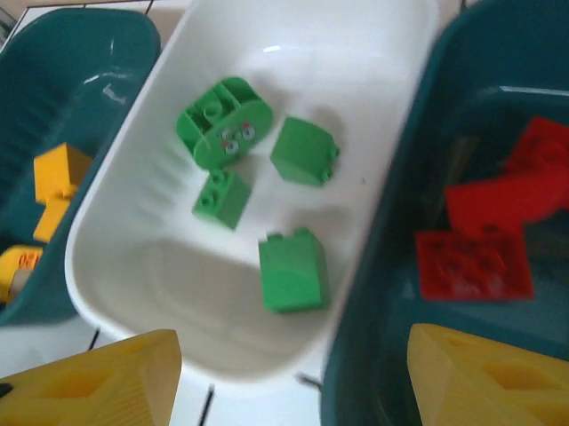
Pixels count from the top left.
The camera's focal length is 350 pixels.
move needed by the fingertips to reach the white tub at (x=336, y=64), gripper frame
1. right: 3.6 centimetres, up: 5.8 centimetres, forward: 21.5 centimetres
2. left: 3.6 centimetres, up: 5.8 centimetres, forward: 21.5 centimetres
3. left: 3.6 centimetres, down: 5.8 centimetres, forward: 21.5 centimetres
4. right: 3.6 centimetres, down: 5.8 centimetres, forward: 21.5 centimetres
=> 1
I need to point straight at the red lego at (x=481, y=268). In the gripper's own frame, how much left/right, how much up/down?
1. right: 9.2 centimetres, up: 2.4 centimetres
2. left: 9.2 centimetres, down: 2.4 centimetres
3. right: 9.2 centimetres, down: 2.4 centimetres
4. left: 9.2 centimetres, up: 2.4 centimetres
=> 3
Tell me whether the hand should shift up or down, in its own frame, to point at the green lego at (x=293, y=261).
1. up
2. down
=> 2
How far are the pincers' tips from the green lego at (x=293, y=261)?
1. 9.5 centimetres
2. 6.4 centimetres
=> 1
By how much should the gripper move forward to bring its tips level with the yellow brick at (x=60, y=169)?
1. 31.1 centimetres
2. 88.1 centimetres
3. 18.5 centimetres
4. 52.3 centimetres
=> 3
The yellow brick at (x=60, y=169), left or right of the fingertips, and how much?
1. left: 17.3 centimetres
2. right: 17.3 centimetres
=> 1
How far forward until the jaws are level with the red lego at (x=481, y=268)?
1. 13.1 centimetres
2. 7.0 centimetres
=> 2
